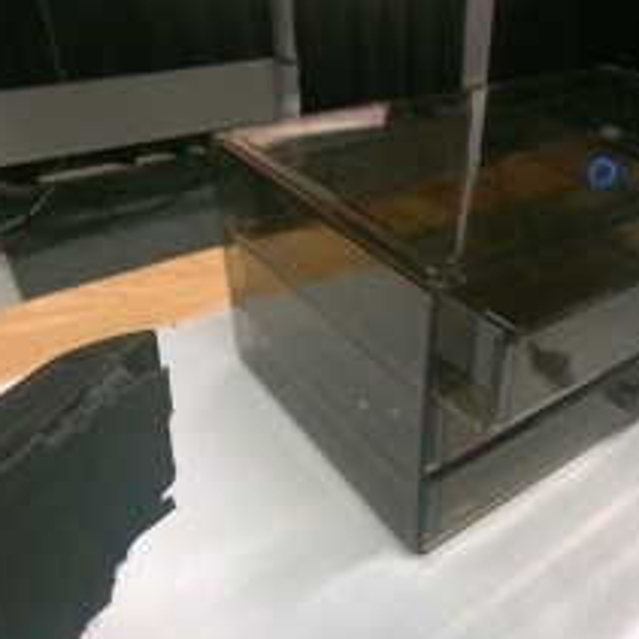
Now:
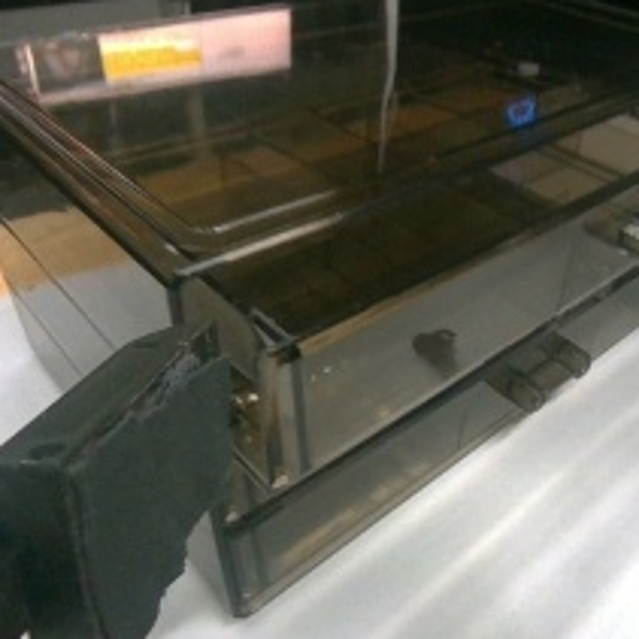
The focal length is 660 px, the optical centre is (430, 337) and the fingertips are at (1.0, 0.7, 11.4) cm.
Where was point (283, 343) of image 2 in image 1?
[509, 332]
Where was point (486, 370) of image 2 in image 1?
[603, 381]
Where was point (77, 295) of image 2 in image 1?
[323, 306]
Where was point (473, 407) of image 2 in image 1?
[592, 411]
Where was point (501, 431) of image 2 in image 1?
[612, 434]
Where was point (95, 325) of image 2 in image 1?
[339, 327]
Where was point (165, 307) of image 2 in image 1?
[426, 309]
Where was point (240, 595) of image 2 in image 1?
[422, 535]
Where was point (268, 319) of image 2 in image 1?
[497, 316]
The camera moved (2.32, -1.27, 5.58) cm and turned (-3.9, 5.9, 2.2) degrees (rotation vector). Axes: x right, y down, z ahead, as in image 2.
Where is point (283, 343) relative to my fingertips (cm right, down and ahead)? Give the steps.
Match in image 1: (509, 332)
Lens distortion: small
Without the rotation = (509, 332) rotated by (3.9, -5.9, -2.2) degrees = (440, 285)
Shift in x = 440 - 283 = 157 px
Pixels from centre = 440 - 430 = 10 px
Depth = (focal length × move right - pixels from centre × move ahead) / shift = (660 × 2.32 - 10 × 5.58) / 157 = (1531.2 - 55.8) / 157 = 1475.4 / 157 = 9.4 cm
Right of the camera = (x - centre x) × depth / focal length = (283 - 430) × 9.4 / 660 = -2.1 cm
Down from the camera = (y - centre y) × depth / focal length = (343 - 337) × 9.4 / 660 = 0.1 cm
Offset = (right, down, depth) - fingertips = (-2.1, 0.1, 9.4) - (1.0, 0.7, 11.4) = (-3.1, -0.6, -2.0) cm
Between the fingers? maybe
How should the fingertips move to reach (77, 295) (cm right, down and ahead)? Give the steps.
Match in image 1: (323, 306)
Lens distortion: small
Without the rotation = (323, 306) rotated by (3.9, -5.9, -2.2) degrees = (249, 265)
Shift in x = 249 - 77 = 172 px
Pixels from centre = 249 - 430 = -181 px
Depth = (focal length × move right - pixels from centre × move ahead) / shift = (660 × 2.32 - (-181) × 5.58) / 172 = (1531.2 - (-1009.98)) / 172 = 2541.18 / 172 = 14.8 cm
Right of the camera = (x - centre x) × depth / focal length = (77 - 430) × 14.8 / 660 = -7.9 cm
Down from the camera = (y - centre y) × depth / focal length = (295 - 337) × 14.8 / 660 = -0.9 cm
Offset = (right, down, depth) - fingertips = (-7.9, -0.9, 14.8) - (1.0, 0.7, 11.4) = (-8.9, -1.6, 3.4) cm
Between the fingers? no
